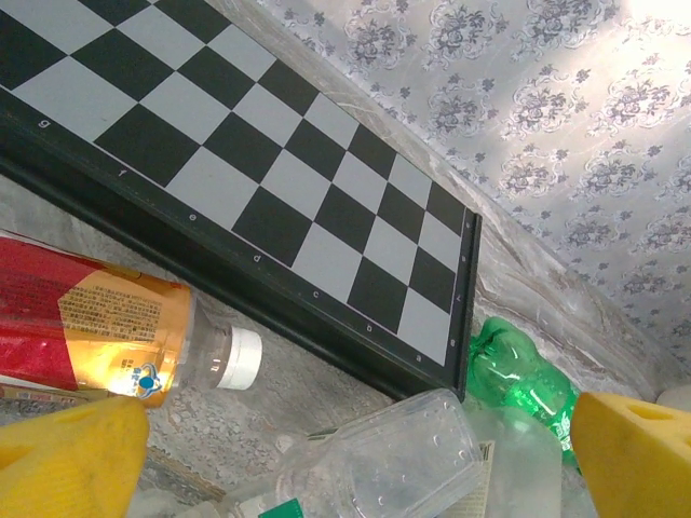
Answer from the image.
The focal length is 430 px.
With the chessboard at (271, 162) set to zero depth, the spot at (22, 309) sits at -12.2 centimeters.
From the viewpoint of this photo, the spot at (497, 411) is 29.2 centimeters away.
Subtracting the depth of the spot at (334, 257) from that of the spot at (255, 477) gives -4.2 centimeters.
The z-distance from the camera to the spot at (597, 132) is 43.6 centimeters.
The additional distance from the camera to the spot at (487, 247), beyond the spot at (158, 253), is 20.8 centimeters.
